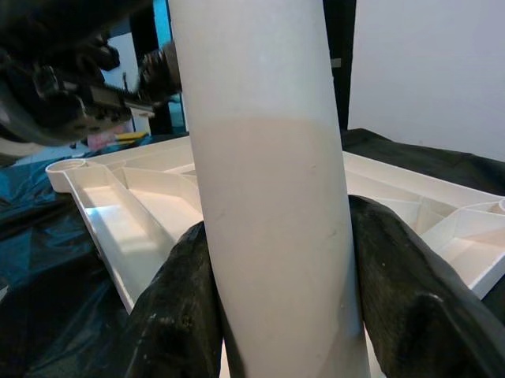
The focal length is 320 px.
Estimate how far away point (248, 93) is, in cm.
6.5
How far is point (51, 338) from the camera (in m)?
0.232
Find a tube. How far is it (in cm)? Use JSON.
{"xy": [258, 92], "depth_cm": 6.4}
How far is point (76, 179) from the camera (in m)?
0.402
